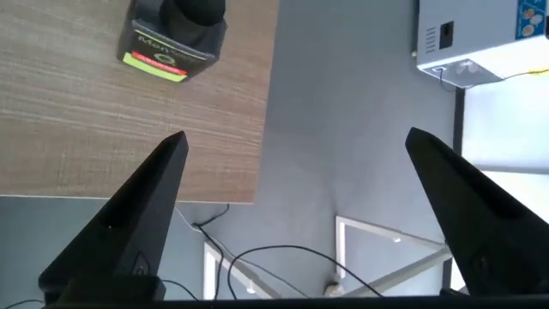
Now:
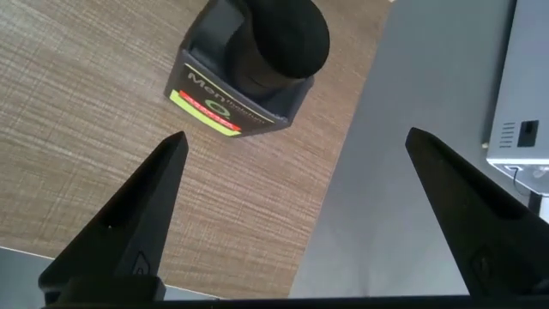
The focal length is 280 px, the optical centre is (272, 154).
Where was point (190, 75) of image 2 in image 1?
[140, 38]
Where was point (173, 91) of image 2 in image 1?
[126, 54]
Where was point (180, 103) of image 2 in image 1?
[134, 63]
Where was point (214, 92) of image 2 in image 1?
[159, 46]
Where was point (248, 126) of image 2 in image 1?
[190, 68]
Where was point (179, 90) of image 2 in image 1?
[132, 52]
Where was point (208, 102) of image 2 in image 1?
[156, 55]
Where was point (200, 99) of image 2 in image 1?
[150, 55]
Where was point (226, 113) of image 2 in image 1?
[172, 61]
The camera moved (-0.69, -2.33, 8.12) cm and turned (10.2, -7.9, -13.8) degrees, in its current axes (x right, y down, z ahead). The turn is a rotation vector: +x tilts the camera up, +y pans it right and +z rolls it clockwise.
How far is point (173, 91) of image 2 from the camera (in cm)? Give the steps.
Match in image 1: (126, 54)
Lens distortion: small
Without the rotation = (126, 54) rotated by (-10.2, 7.9, 13.8) degrees = (197, 87)
Disparity in x = 197 - 173 = 24 px
Pixels from centre = 197 - 272 = -75 px
Depth = (focal length * move right - pixels from centre * move ahead) / disparity = (280 * (-0.69) - (-75) * 8.12) / 24 = (-193.2 - (-609)) / 24 = 415.8 / 24 = 17.3 cm
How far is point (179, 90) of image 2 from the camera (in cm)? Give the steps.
Match in image 1: (132, 52)
Lens distortion: small
Without the rotation = (132, 52) rotated by (-10.2, 7.9, 13.8) degrees = (202, 86)
Disparity in x = 202 - 179 = 23 px
Pixels from centre = 202 - 272 = -70 px
Depth = (focal length * move right - pixels from centre * move ahead) / disparity = (280 * (-0.69) - (-70) * 8.12) / 23 = (-193.2 - (-568.4)) / 23 = 375.2 / 23 = 16.3 cm
